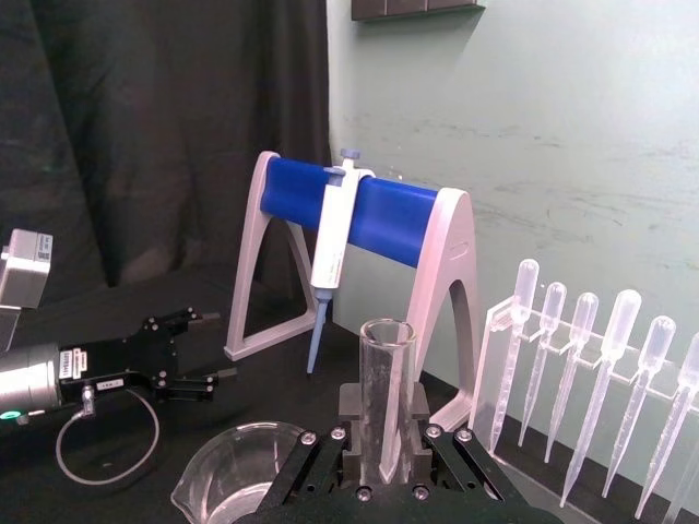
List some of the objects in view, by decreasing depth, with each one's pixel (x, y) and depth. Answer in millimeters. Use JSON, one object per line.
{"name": "plastic transfer pipette", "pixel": [341, 188], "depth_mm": 409}
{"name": "clear acrylic pipette rack", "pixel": [488, 376], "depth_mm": 376}
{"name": "blue white pipette stand", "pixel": [428, 231], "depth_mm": 363}
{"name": "plastic transfer pipette", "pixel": [525, 285], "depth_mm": 335}
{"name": "clear glass beaker", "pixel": [229, 476], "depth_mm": 326}
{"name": "white micropipette", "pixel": [554, 301], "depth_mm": 323}
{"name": "white micropipette", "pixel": [584, 314], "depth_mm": 305}
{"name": "plastic transfer pipette", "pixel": [628, 302], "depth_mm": 283}
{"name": "white micropipette", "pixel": [655, 347], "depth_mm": 276}
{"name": "clear glass beaker", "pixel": [374, 404], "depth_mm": 118}

